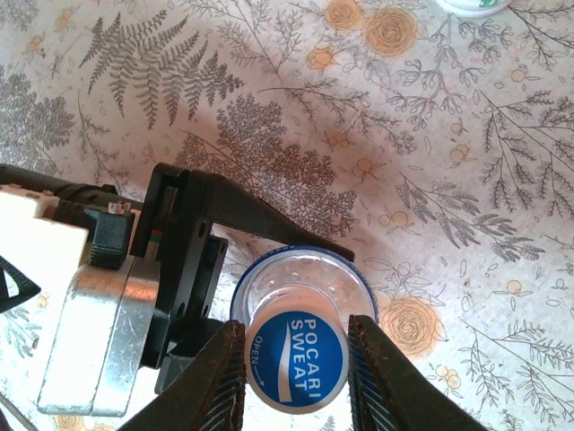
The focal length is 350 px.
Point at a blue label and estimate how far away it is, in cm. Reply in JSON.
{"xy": [296, 352], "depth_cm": 9.2}
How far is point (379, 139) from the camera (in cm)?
26.1
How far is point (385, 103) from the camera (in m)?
0.26
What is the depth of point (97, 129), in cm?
30.7
